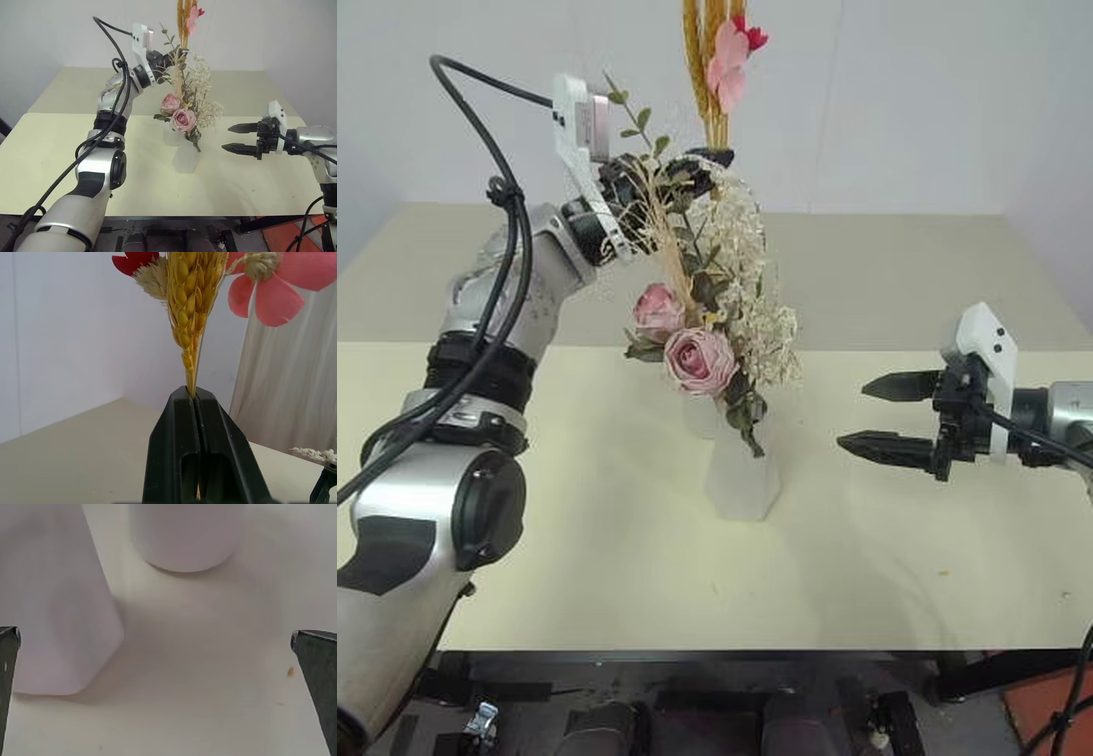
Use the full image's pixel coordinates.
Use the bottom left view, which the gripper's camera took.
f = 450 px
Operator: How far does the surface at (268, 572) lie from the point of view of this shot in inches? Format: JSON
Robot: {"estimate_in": 11.5}
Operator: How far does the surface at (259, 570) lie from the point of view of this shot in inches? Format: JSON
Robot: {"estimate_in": 11.5}
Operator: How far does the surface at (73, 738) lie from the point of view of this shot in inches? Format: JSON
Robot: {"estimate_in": 8.8}
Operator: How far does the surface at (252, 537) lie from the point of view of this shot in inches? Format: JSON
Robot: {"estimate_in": 12.1}
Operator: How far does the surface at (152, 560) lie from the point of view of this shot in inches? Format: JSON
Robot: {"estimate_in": 11.0}
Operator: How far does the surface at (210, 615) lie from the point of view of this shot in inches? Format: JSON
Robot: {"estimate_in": 10.6}
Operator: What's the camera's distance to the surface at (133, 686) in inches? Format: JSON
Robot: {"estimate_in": 9.5}
